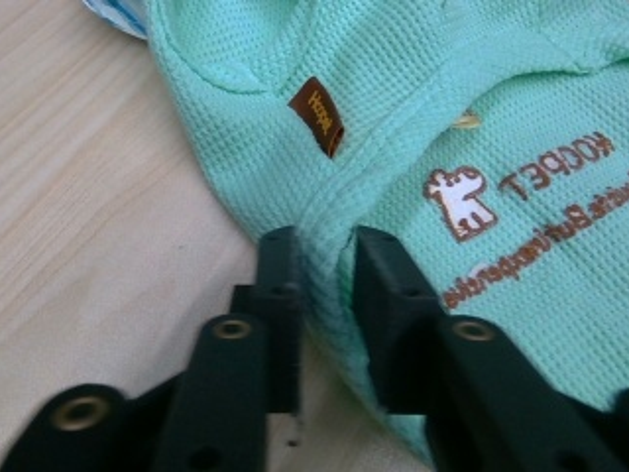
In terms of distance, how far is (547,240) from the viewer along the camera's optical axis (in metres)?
0.117

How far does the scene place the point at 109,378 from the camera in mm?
114

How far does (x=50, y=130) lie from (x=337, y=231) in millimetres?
110

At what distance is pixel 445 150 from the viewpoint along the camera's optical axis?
12.6 cm

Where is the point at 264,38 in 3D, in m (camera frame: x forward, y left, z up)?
(0.139, 0.017, 0.065)

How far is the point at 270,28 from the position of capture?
5.68 inches

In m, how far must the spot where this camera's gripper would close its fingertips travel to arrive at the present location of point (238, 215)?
0.029

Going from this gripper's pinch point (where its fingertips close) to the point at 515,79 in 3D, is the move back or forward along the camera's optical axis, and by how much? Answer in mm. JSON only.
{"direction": "forward", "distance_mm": 28}

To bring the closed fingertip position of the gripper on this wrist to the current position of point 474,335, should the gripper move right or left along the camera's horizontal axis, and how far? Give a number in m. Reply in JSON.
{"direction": "right", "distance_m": 0.023}

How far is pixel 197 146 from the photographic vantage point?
123mm

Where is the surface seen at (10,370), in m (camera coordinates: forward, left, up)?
(0.113, 0.085, -0.038)

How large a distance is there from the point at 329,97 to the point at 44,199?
0.096 metres

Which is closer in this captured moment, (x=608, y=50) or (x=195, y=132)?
(x=195, y=132)

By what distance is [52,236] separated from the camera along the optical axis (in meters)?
0.127

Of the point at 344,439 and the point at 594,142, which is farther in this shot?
the point at 594,142

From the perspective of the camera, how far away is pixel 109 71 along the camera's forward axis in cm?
15.0

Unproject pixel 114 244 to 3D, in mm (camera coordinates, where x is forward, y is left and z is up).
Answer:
(127, 61, -3)

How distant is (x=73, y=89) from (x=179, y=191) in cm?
5.9

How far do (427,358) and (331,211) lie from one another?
4.0cm

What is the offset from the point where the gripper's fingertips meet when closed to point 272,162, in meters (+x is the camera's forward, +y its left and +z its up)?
(0.002, 0.014, 0.028)

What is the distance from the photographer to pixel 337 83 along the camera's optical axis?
0.417ft

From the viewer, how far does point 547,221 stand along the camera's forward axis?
0.391 feet

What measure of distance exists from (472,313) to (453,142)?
2.02 inches

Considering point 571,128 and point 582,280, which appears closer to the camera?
point 582,280

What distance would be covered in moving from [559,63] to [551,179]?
4.5 centimetres
